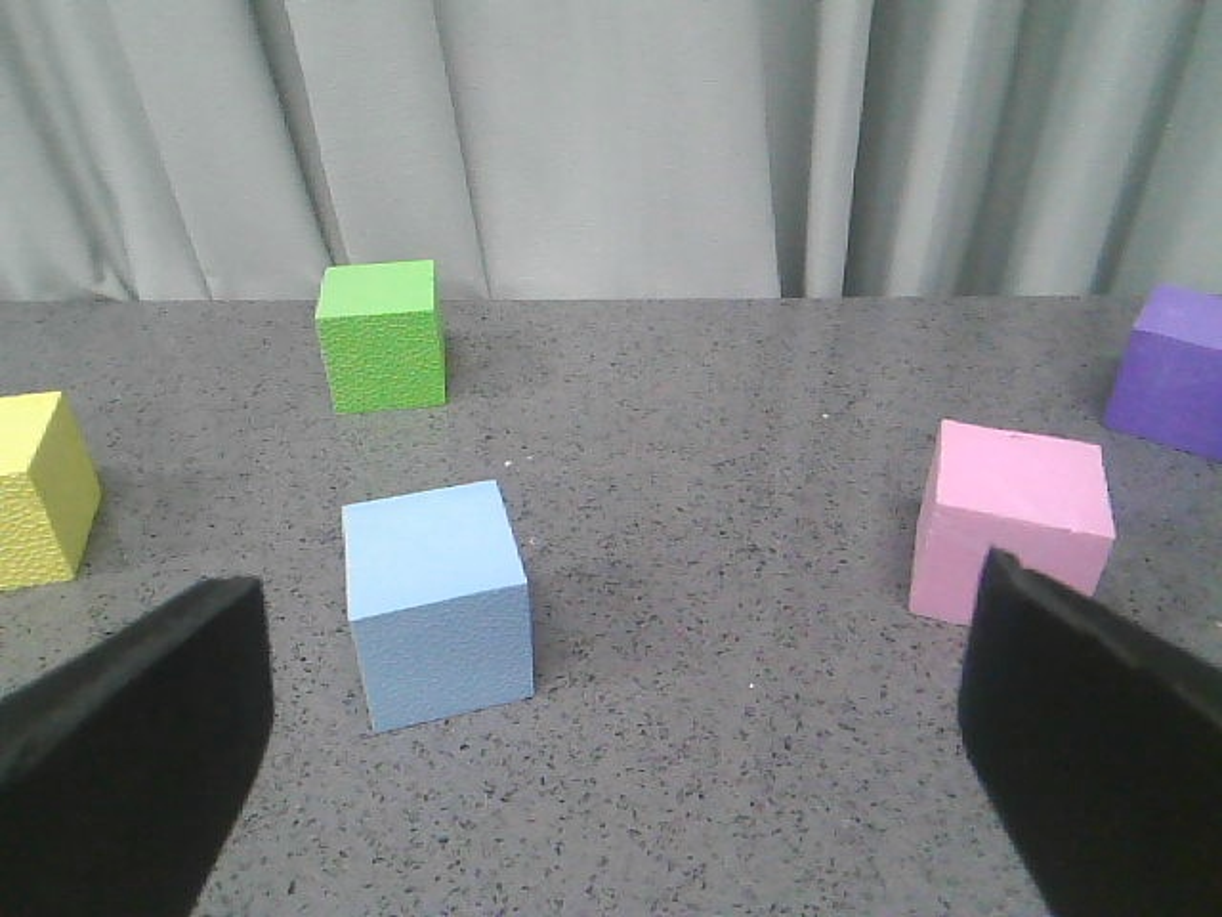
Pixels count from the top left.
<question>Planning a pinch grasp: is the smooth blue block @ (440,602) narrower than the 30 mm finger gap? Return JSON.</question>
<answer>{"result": false}</answer>
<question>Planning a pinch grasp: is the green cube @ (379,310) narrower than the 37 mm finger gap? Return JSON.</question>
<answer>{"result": false}</answer>
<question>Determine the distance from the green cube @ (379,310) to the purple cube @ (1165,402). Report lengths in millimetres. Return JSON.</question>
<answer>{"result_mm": 402}</answer>
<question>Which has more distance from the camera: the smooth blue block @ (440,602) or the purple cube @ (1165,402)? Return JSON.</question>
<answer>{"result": "purple cube"}</answer>
